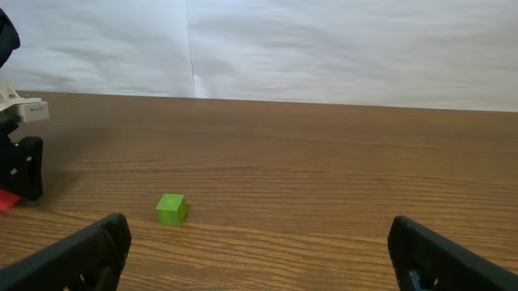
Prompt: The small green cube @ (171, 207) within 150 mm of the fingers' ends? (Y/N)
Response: N

